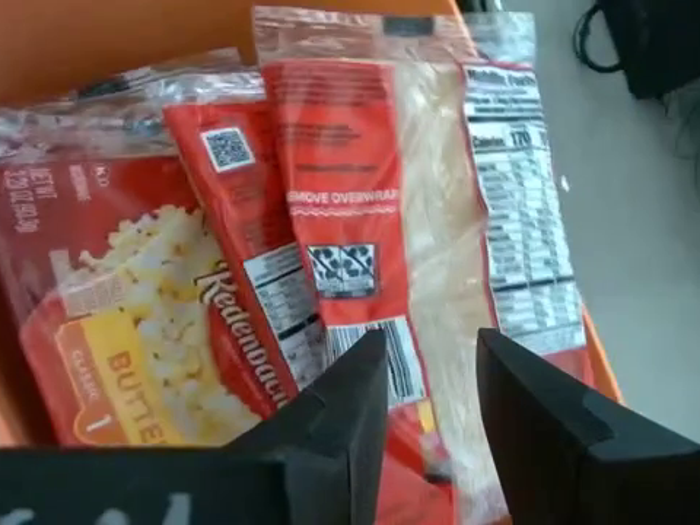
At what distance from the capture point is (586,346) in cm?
17.9

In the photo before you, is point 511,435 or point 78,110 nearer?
point 511,435

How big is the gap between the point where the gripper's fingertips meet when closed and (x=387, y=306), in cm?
5.1

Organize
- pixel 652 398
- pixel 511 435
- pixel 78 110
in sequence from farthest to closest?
pixel 652 398 → pixel 78 110 → pixel 511 435

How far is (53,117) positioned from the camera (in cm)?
17.8

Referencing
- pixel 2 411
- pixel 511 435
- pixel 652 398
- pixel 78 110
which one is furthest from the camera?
pixel 652 398

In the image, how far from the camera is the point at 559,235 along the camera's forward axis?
178mm

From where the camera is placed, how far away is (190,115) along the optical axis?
158 mm

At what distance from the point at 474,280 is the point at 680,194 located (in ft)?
7.50

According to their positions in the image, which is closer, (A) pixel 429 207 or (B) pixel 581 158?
(A) pixel 429 207

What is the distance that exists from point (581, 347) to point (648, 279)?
6.199 feet

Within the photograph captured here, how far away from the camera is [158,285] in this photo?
0.549 feet

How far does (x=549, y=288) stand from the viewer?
6.83 inches

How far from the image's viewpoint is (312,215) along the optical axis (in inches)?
6.13

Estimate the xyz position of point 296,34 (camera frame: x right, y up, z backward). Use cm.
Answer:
(-1.8, 8.0, -16.7)

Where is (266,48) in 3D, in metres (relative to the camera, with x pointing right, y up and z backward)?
(-0.028, 0.073, -0.164)

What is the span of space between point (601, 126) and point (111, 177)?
77.82 inches

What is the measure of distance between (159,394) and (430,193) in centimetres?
11.4

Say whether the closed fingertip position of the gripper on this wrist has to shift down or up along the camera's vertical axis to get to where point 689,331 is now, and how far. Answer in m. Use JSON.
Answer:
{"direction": "down", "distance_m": 0.265}

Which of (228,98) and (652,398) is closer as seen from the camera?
(228,98)

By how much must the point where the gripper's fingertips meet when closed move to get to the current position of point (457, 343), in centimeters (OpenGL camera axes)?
(1.8, -1.0, -5.6)

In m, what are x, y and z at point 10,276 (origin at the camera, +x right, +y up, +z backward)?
(-0.104, -0.004, -0.154)

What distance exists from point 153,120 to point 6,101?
54 mm

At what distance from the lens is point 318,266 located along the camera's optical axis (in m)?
0.15

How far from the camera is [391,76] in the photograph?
6.66 inches

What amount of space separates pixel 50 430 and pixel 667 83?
7.321ft

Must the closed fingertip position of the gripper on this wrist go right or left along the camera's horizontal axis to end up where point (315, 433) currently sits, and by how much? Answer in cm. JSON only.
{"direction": "left", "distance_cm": 2.5}
